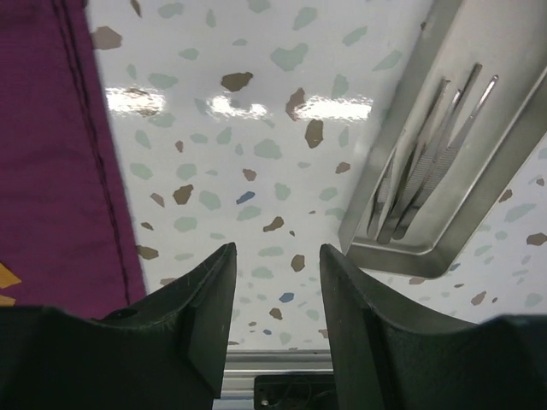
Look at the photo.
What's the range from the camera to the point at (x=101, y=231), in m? 0.262 meters
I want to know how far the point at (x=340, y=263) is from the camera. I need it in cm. 11.4 centimeters
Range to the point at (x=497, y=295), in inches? 13.0 inches
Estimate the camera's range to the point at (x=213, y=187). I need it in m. 0.246 meters
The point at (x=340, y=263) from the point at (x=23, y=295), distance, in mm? 319 millimeters
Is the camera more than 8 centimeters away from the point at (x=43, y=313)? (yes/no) no
